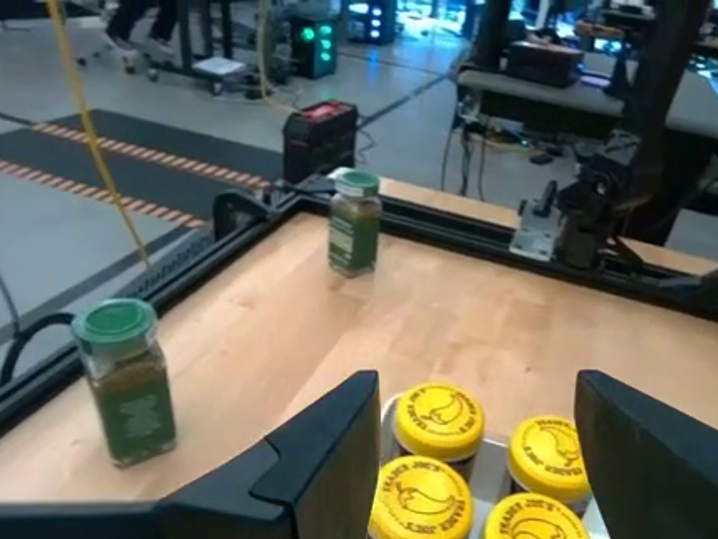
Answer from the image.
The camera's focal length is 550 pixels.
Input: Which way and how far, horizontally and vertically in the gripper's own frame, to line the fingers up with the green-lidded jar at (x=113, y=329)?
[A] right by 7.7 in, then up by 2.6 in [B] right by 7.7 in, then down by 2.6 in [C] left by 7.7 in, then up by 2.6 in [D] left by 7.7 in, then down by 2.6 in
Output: [D] left by 7.7 in, then down by 2.6 in
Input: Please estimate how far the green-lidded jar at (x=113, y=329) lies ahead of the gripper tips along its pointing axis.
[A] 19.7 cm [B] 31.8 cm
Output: [A] 19.7 cm
